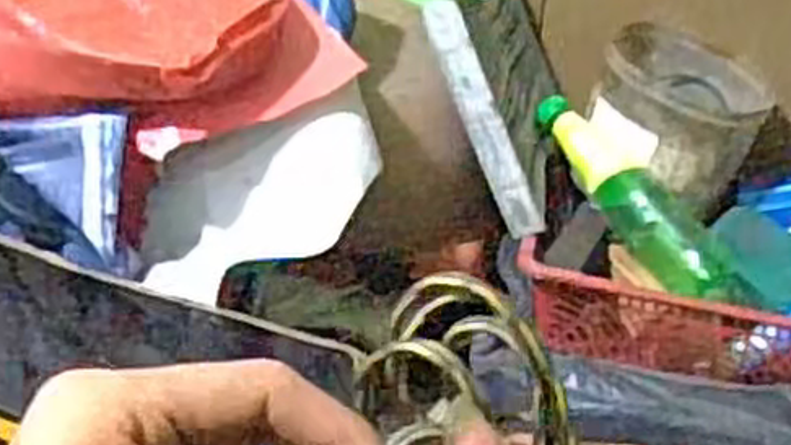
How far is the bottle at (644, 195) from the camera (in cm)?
98.0
